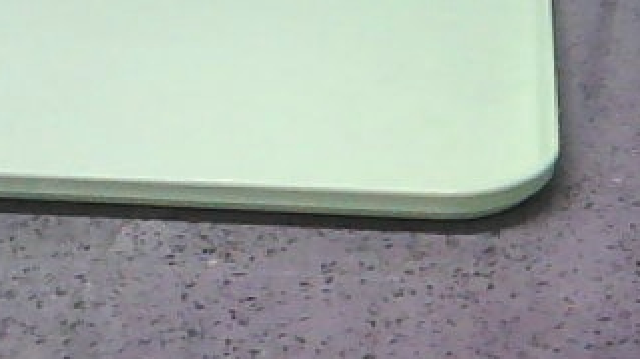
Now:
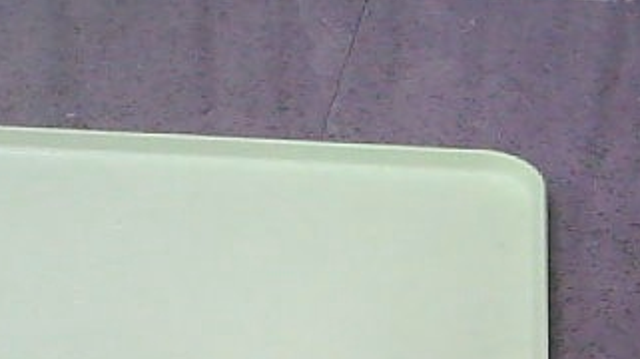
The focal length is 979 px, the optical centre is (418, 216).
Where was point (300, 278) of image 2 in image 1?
[281, 25]
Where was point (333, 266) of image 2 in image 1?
[319, 19]
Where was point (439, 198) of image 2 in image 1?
out of view
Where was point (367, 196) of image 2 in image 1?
out of view
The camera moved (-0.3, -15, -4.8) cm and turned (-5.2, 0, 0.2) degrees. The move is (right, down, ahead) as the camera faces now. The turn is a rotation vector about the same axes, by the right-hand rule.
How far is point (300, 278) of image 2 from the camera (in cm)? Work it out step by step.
Same point in image 1: (281, 25)
Lens distortion: small
With the camera's turn undone = (281, 25) rotated by (5.2, 0, -0.2) degrees = (277, -69)
Disparity in y = -69 - 278 = -347 px
Pixels from centre = -69 - 216 = -285 px
Depth = (focal length * move down - pixels from centre * move ahead) / disparity = (979 * (-15) - (-285) * (-4.8)) / (-347) = (-14685 - 1368) / (-347) = -16053 / (-347) = 46.3 cm
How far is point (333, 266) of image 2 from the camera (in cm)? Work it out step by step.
Same point in image 1: (319, 19)
Lens distortion: small
With the camera's turn undone = (319, 19) rotated by (5.2, 0, -0.2) degrees = (316, -75)
Disparity in y = -75 - 266 = -341 px
Pixels from centre = -75 - 216 = -291 px
Depth = (focal length * move down - pixels from centre * move ahead) / disparity = (979 * (-15) - (-291) * (-4.8)) / (-341) = (-14685 - 1396.8) / (-341) = -16081.8 / (-341) = 47.2 cm
